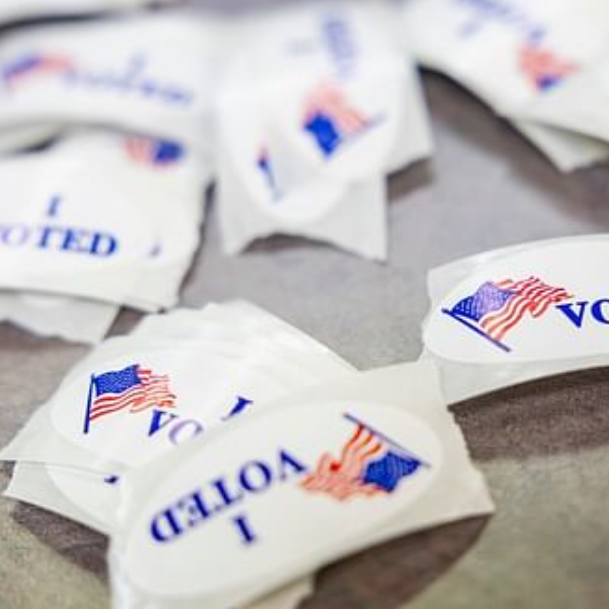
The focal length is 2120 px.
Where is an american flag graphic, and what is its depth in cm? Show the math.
Location: (505, 306)
Endpoints: (451, 317), (567, 289)
Span in pixels = sqrt((567 - 451)**2 + (317 - 289)**2) = 119 px
Actual span ~ 1.9 cm
Depth = focal length * actual span / span in pixels = 2120 * 1.9 / 119 = 33.8 cm
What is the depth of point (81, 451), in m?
0.325
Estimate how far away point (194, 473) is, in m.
0.312
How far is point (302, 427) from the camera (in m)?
0.315
